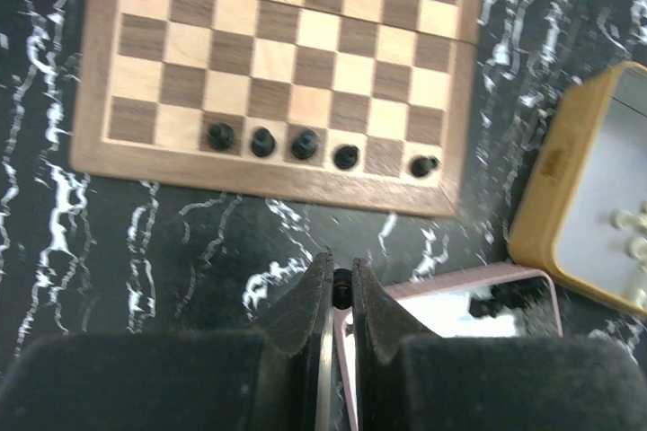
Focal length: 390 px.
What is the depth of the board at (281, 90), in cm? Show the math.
True size ≈ 28.8 cm
Edges: (81, 71), (469, 109)
Size in pixels = sqrt((469 - 81)^2 + (109 - 71)^2) = 390 px
Depth = focal length * true size / size in pixels = 390 * 28.8 / 390 = 28.8 cm
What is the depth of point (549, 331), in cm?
31.6
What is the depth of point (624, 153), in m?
0.37
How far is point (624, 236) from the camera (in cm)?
36.8
